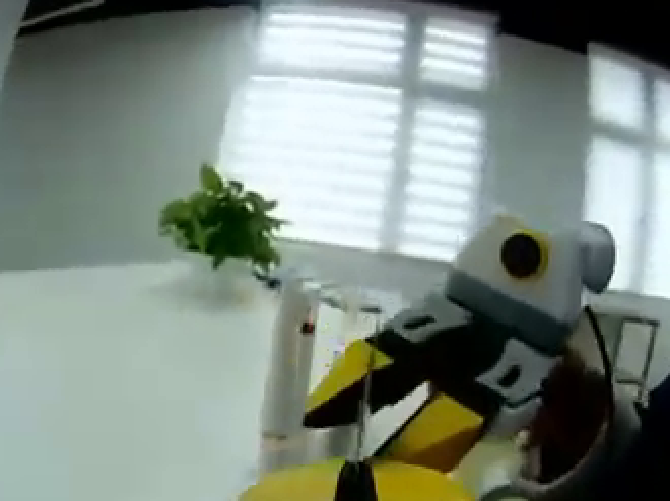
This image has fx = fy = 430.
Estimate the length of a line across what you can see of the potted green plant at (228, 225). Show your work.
Actual size ≈ 32.5 cm
Edges: (191, 194), (274, 265)
Apparent size = √((274 - 191)² + (265 - 194)²) = 109 px
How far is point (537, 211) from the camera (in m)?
2.497
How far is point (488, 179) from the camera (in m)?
2.525
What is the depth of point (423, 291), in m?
2.589
